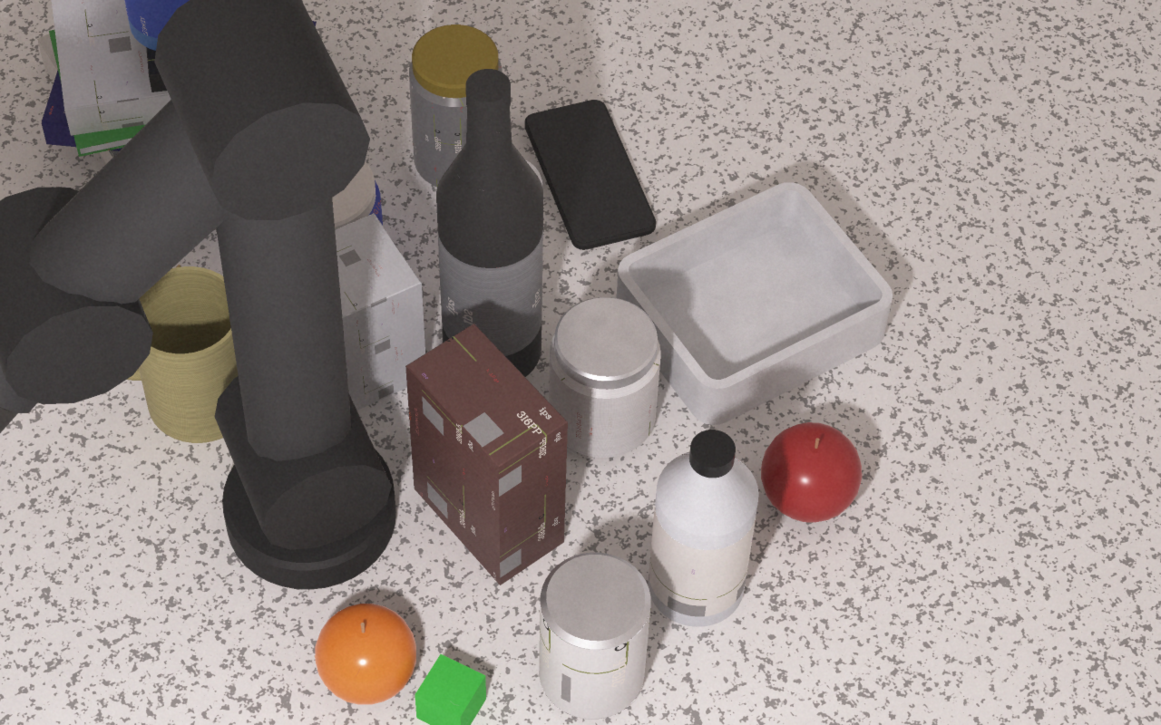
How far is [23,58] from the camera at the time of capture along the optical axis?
197.2 cm

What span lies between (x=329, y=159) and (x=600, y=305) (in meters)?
0.414

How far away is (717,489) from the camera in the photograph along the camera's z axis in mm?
1557

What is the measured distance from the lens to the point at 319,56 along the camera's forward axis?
52.11 inches

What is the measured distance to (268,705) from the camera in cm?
163.0

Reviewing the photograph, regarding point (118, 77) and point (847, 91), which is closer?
point (118, 77)

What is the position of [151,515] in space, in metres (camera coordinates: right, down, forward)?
(-0.314, 0.112, 1.716)

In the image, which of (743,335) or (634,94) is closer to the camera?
(743,335)

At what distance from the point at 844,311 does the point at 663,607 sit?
0.308 metres

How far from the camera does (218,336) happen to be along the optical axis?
5.813ft

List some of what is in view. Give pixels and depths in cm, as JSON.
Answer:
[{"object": "jar", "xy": [444, 93], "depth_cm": 180.1}, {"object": "bottle", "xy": [702, 532], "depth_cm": 156.9}]

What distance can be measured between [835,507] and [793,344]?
0.139 meters

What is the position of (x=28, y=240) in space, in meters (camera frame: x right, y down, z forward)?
(-0.343, -0.076, 1.455)

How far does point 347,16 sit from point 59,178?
0.289 m

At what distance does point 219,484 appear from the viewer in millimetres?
1733

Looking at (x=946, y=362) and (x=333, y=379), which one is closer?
(x=333, y=379)

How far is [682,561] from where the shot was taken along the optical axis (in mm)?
1604

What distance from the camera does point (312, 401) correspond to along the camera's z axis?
1.536 m
